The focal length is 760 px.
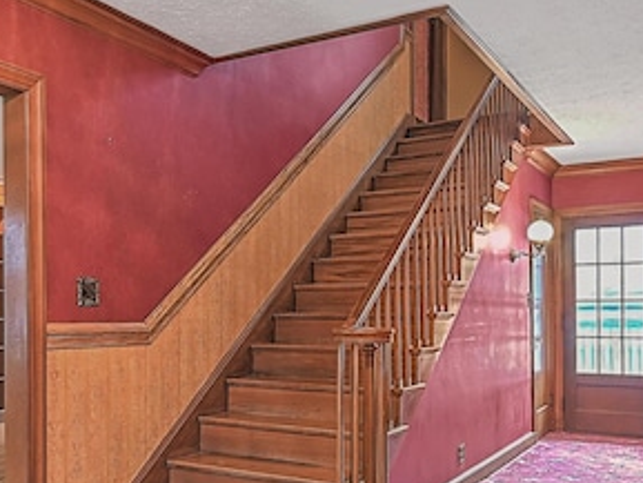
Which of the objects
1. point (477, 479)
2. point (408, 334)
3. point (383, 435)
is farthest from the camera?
point (477, 479)

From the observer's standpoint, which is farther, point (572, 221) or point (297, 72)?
point (572, 221)

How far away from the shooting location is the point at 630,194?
23.9ft

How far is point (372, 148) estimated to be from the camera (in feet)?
20.9

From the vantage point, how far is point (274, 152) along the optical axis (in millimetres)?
5019

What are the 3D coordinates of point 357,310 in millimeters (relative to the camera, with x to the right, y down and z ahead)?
(150, 307, 3306)

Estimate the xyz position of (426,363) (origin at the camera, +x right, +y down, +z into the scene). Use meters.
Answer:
(0.55, 0.65, 4.00)

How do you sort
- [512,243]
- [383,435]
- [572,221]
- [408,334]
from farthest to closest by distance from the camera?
1. [572,221]
2. [512,243]
3. [408,334]
4. [383,435]

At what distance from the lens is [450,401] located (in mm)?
4624

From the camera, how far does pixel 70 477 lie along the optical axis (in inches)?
128

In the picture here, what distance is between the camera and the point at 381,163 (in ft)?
21.1

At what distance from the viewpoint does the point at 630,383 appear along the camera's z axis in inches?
281

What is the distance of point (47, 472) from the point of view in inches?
123

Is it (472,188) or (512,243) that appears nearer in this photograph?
(472,188)

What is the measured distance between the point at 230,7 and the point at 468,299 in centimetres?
251

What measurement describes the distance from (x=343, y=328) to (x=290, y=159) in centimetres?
223

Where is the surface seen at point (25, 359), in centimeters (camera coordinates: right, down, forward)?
(-126, 50, 310)

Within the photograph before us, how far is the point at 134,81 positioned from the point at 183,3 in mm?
499

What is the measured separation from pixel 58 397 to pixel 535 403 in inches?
187

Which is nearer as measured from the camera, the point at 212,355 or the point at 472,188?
the point at 212,355

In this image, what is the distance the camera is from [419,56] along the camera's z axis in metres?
7.42

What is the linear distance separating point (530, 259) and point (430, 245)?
109 inches

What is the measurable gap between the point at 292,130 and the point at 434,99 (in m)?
2.81
